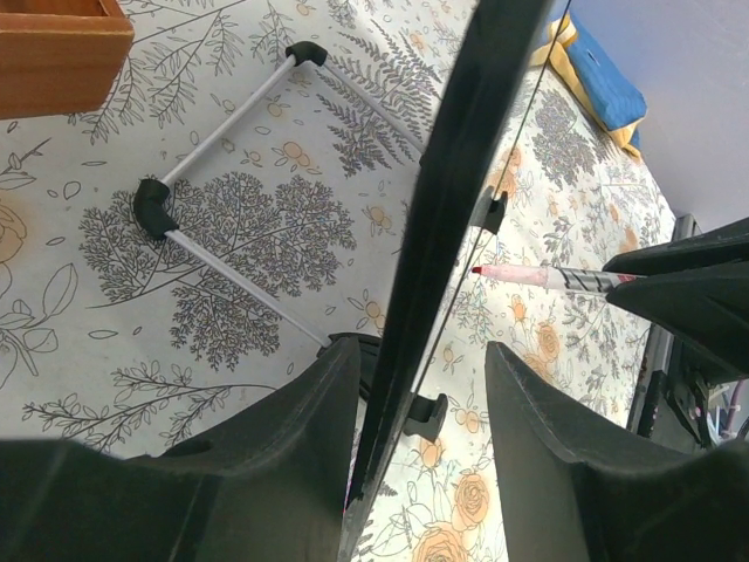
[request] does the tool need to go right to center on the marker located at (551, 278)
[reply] yes
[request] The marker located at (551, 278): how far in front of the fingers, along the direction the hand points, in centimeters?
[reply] Approximately 6.3 cm.
